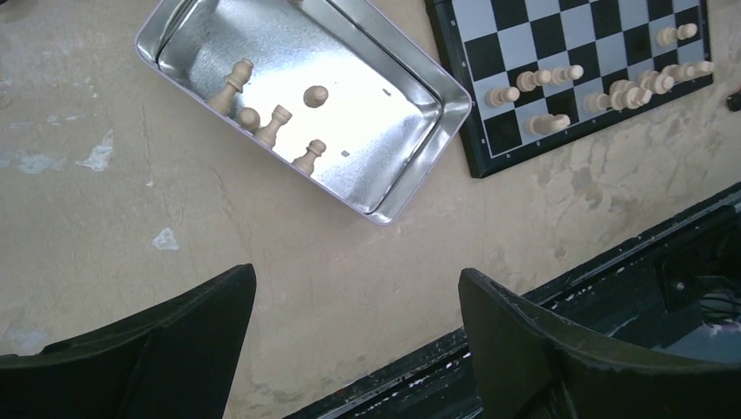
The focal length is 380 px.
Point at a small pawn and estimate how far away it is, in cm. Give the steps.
Location: (317, 147)
Edge pixels: (299, 169), (323, 144)
Size in the image = sqrt((323 - 299)^2 + (169 - 144)^2) = 35 px
Real size: about 2.6 cm
Depth = focal length * real size / size in the image = 380 * 2.6 / 35 = 28.2 cm
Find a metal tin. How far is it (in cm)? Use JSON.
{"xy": [315, 43], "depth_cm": 27.7}
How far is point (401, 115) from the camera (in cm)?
30.5
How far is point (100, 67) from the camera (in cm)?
24.4
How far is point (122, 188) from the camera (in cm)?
25.9
